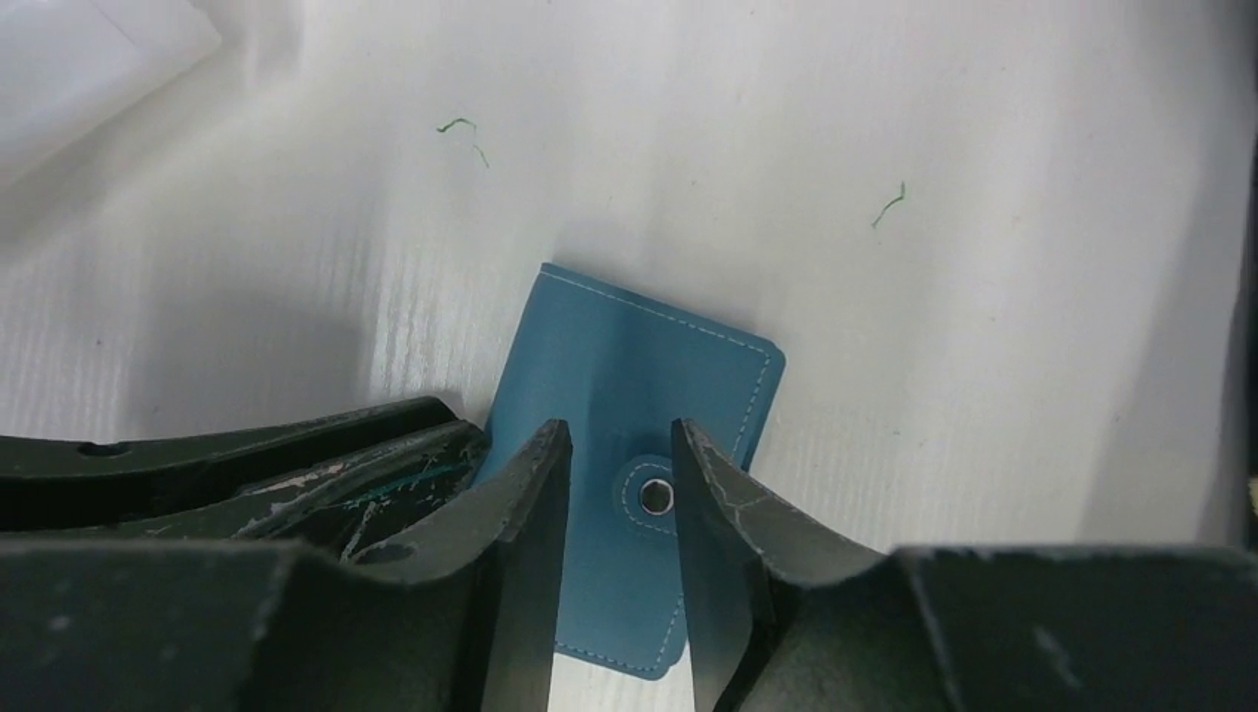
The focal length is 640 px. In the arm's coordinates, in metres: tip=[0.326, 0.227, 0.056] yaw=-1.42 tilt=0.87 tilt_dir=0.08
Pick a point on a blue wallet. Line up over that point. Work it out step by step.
Blue wallet: pixel (622, 364)
Going straight down, the gripper lands at: (611, 415)
Error right in the picture ≈ 0.003 m
Error up in the picture ≈ 0.014 m
Picture right, in the arm's axes = (cos(yaw), sin(yaw)) = (cos(-1.42), sin(-1.42)) = (0.150, -0.989)
Picture up, in the arm's axes = (-sin(yaw), cos(yaw)) = (0.989, 0.150)
Move = error right × picture right + error up × picture up = 0.003 × (0.150, -0.989) + 0.014 × (0.989, 0.150) = (0.014, -0.001) m
New position = tip + move = (0.326, 0.227) + (0.014, -0.001) = (0.340, 0.226) m
Length of the move = √(0.014² + (-0.001)²) = 0.014 m
Lined up before moving (within 0.02 m)? 0.014 < 0.02, so yes
